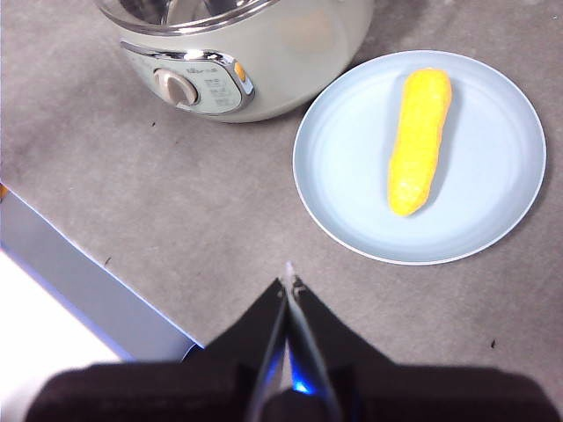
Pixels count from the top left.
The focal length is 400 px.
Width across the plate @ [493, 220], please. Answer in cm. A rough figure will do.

about 20 centimetres

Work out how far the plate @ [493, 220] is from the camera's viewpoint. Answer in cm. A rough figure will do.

about 31 centimetres

